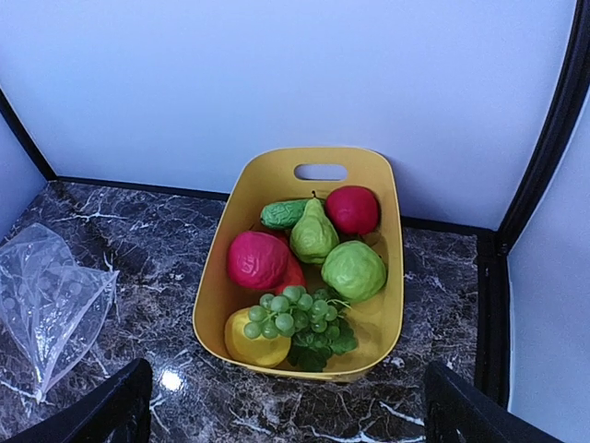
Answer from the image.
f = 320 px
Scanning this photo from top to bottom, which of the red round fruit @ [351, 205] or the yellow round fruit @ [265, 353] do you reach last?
the yellow round fruit
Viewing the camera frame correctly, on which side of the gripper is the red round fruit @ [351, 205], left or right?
right
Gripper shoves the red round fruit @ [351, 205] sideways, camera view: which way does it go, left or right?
right
